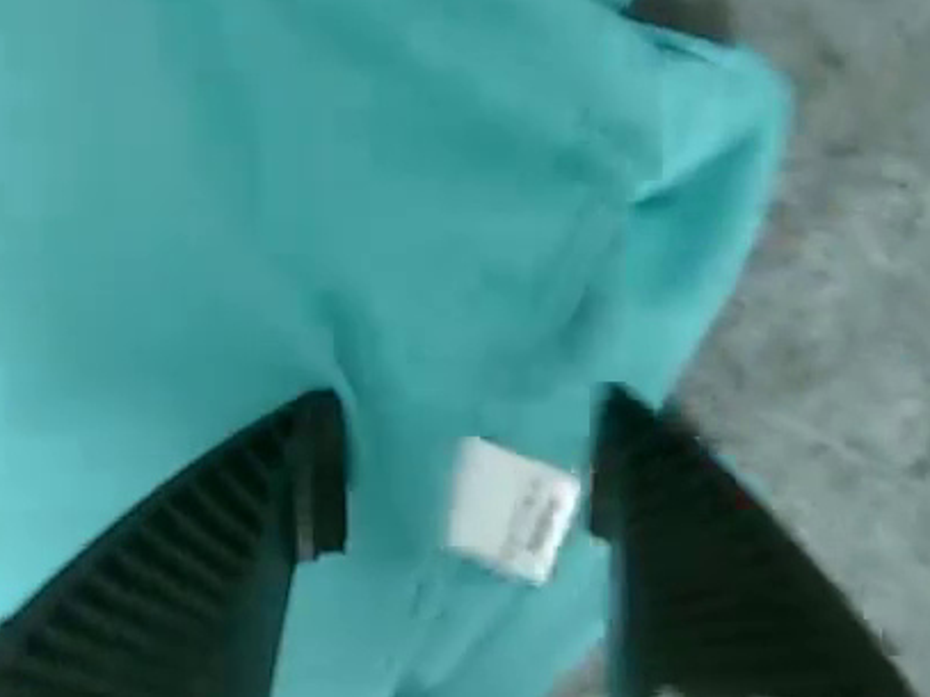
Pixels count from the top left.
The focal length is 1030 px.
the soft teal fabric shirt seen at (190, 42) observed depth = 13 centimeters
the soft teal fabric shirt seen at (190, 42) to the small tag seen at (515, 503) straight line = 7 centimeters
